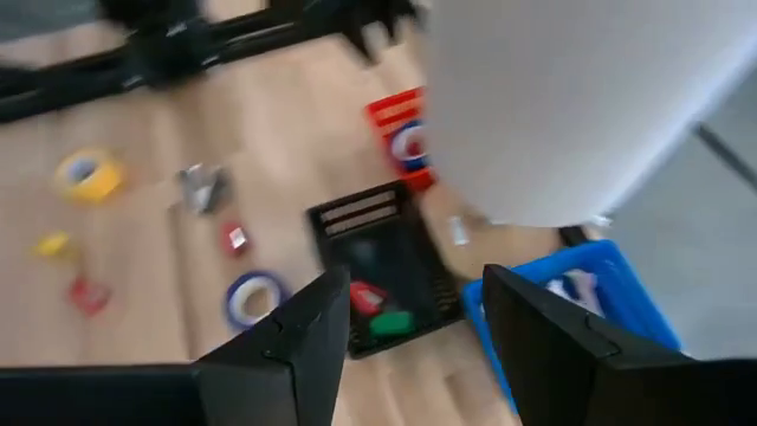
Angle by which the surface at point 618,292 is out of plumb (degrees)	14
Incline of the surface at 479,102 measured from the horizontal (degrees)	89
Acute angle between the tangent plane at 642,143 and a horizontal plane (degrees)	88
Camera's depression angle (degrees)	61
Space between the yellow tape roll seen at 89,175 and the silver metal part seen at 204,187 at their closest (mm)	74
